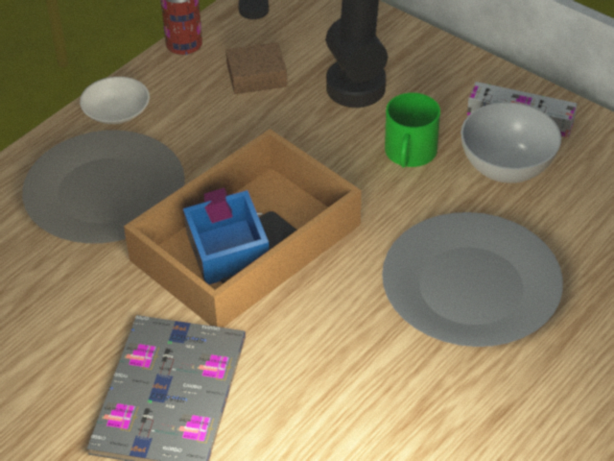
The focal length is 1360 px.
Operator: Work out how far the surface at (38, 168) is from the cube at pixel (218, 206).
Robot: Close to 0.4m.
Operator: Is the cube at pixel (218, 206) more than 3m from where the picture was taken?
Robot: no
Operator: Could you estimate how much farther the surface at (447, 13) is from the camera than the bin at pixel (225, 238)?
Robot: My estimate is 0.4m.
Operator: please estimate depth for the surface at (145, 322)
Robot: It's 2.0m away.
